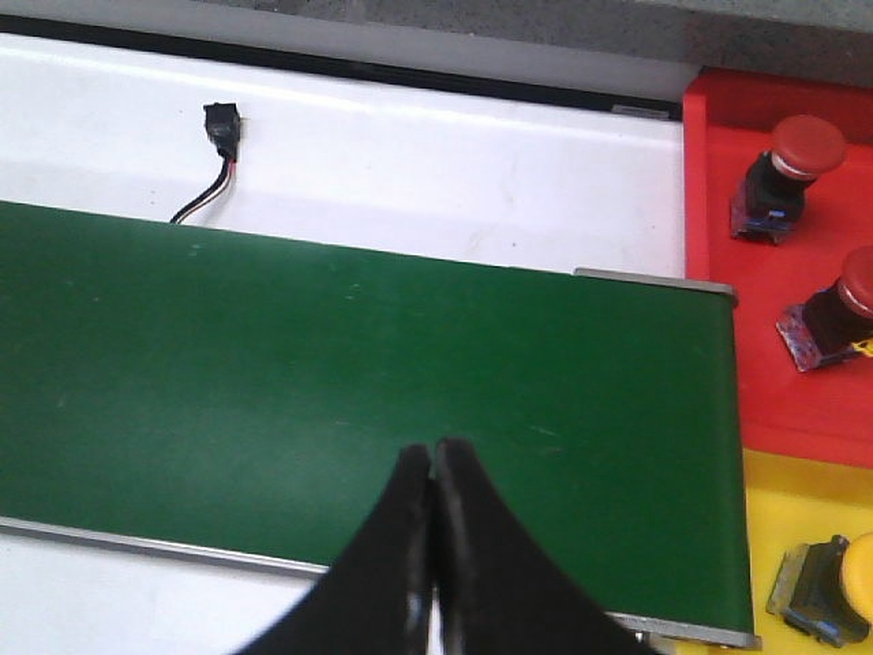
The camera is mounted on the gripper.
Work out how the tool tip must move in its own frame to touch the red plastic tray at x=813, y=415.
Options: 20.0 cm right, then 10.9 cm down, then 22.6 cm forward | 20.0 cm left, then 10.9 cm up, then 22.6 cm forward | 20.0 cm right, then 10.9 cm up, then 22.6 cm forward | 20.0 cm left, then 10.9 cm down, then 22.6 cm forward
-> 20.0 cm right, then 10.9 cm down, then 22.6 cm forward
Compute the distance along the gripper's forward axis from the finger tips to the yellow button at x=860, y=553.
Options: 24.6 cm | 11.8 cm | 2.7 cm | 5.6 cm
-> 11.8 cm
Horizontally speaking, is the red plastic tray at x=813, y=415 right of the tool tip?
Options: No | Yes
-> Yes
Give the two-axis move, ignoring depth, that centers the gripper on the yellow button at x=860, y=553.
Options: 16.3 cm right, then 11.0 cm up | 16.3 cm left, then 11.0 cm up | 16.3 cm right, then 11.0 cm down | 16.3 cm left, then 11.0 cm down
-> 16.3 cm right, then 11.0 cm down
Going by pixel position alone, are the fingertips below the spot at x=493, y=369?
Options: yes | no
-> yes
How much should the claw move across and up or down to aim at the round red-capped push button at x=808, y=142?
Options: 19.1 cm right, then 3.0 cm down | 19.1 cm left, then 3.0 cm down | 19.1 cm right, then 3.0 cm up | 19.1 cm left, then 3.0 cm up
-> 19.1 cm right, then 3.0 cm up
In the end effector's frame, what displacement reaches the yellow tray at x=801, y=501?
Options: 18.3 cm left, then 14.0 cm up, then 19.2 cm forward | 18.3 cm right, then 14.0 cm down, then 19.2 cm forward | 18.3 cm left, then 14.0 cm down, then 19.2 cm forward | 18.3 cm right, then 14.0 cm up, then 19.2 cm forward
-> 18.3 cm right, then 14.0 cm down, then 19.2 cm forward
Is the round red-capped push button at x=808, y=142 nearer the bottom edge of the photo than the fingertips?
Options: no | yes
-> no
